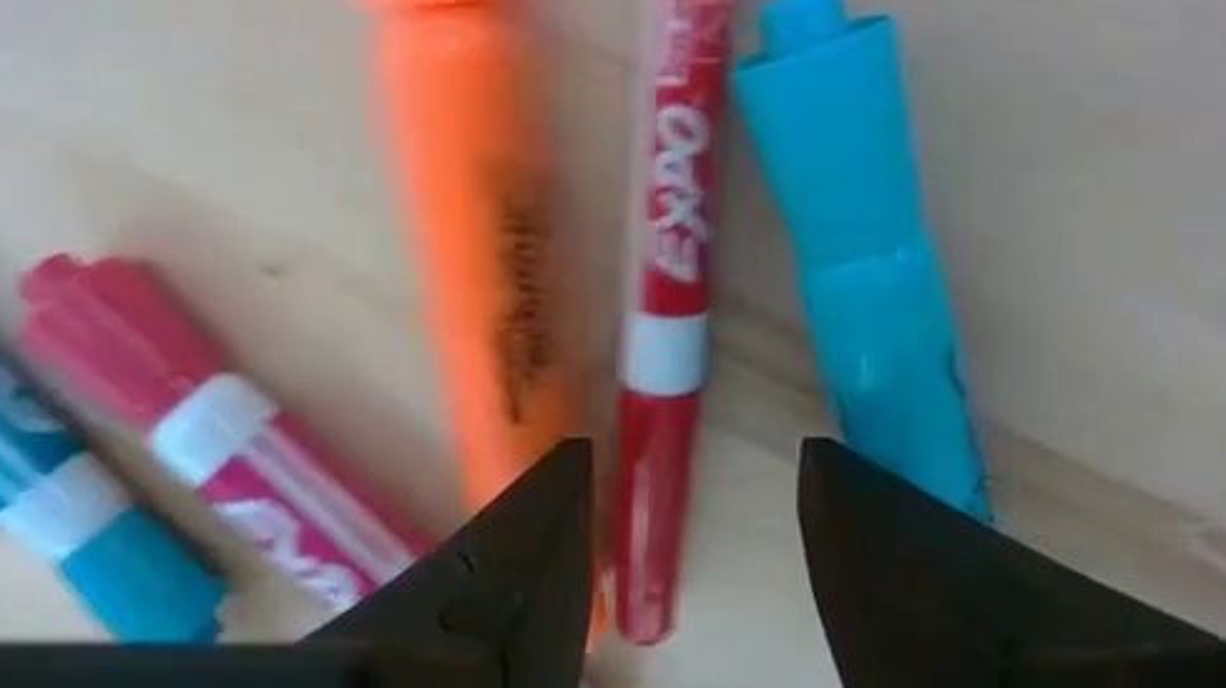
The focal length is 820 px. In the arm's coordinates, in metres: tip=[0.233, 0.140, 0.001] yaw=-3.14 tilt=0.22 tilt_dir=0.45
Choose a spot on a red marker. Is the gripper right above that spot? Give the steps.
Red marker: pixel (656, 445)
Spot straight below the gripper: (698, 459)
Gap right in the image ≈ -0.005 m
Gap up in the image ≈ 0.003 m
Image right, in the arm's axes = (cos(yaw), sin(yaw)) = (cos(-3.14), sin(-3.14)) = (-1.000, -0.002)
Image up, in the arm's axes = (-sin(yaw), cos(yaw)) = (0.002, -1.000)
Move = gap right × image right + gap up × image up = -0.005 × (-1.000, -0.002) + 0.003 × (0.002, -1.000) = (0.005, -0.003) m
Target = tip + move = (0.233, 0.140) + (0.005, -0.003) = (0.238, 0.137) m
Length of the move = √(0.005² + (-0.003)²) = 0.006 m
Lined up (within 0.02 m)? 0.006 < 0.02, so yes
